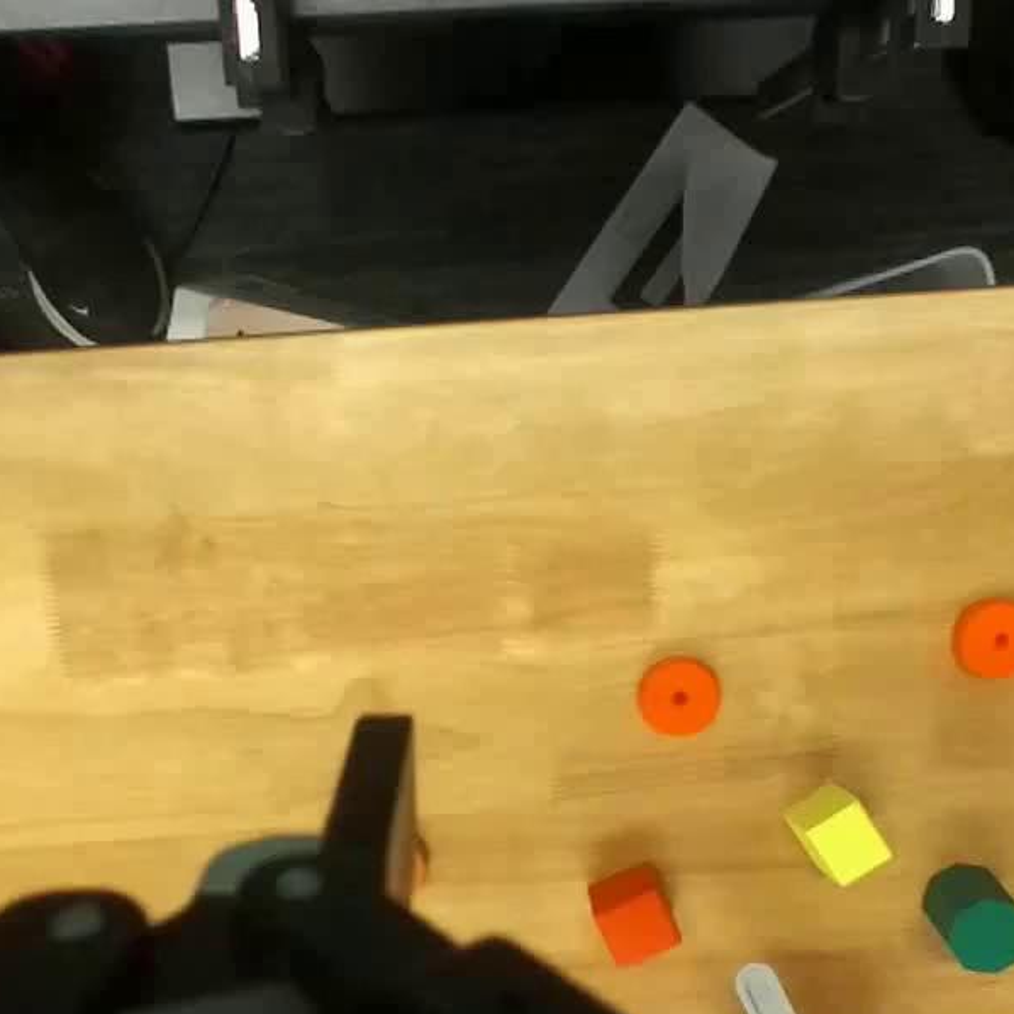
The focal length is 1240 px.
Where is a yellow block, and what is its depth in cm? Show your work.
Location: (835, 828)
Opposite edges: (810, 794), (865, 874)
Size in the image = sqrt((865 - 810)^2 + (874 - 794)^2) = 97 px
Real size: about 4.3 cm
Distance = focal length * real size / size in the image = 1240 * 4.3 / 97 = 55.0 cm
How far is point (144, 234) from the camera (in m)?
1.236
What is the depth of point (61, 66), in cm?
119.3
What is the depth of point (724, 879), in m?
0.602
